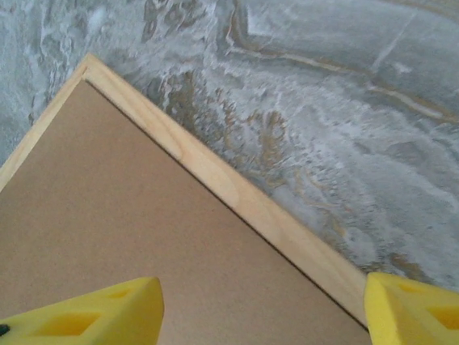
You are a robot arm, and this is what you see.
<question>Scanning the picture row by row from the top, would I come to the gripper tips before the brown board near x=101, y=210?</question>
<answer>no</answer>
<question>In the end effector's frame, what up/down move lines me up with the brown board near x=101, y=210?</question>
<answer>2.5 centimeters down</answer>
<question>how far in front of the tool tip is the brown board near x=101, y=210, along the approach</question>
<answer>8.2 centimeters</answer>
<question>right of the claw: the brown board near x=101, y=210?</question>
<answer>no</answer>
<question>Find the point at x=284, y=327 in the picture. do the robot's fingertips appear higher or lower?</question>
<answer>higher</answer>
